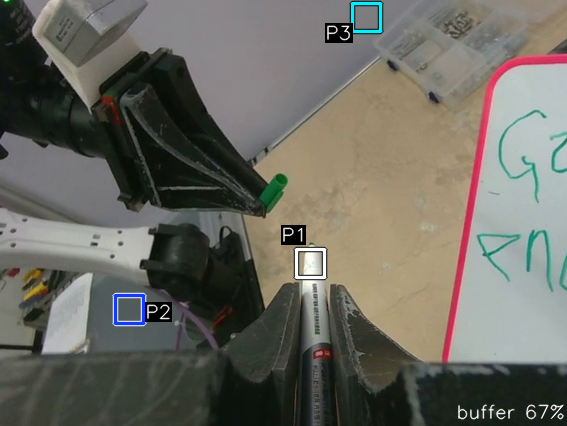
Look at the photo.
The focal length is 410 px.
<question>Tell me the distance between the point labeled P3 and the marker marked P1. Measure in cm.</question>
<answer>64.7 cm</answer>
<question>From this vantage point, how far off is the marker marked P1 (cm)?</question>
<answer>15.1 cm</answer>
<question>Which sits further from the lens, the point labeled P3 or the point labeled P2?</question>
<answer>the point labeled P2</answer>
